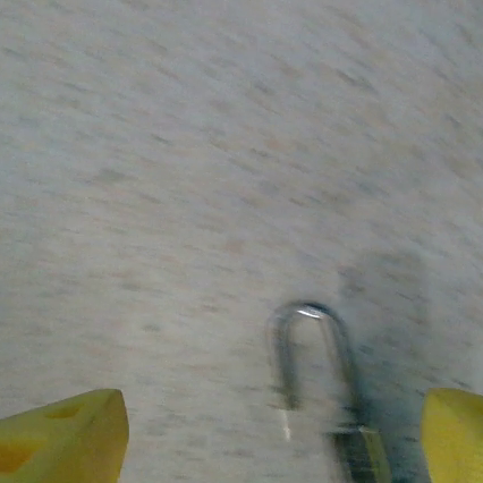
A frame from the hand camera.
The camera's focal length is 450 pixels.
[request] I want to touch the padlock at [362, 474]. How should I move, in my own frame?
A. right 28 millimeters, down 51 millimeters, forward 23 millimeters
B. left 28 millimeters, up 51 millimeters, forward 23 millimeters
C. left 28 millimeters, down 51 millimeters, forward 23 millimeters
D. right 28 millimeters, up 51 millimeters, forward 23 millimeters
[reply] A.
